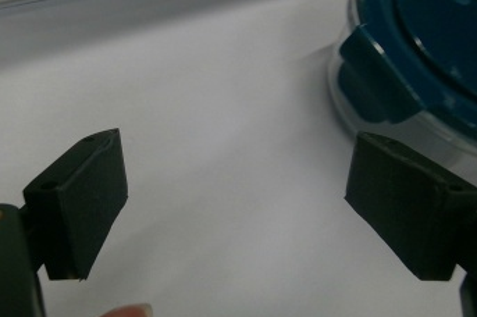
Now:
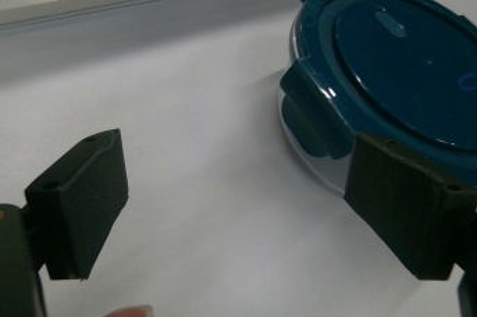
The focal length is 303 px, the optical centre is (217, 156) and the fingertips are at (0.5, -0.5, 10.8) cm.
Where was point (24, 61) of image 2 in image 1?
[11, 46]
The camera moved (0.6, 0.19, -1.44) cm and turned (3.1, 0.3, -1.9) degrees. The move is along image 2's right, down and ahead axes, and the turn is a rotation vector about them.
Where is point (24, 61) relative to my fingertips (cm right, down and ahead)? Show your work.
Match in image 1: (11, 46)
Lens distortion: small
Corrected for the turn = (11, 46) rotated by (-3.1, -0.3, 1.9) degrees = (16, 57)
Disparity in x = 16 − 24 = -8 px, too small to triangulate
Depth ≈ 18.6 cm
Right of the camera ≈ -12.0 cm
Down from the camera ≈ -5.8 cm
From the fingertips = (right, down, depth) − fingertips = (-12.0, -5.8, 18.6) − (0.5, -0.5, 10.8) = (-12.5, -5.3, 7.8) cm
Between the fingers? no
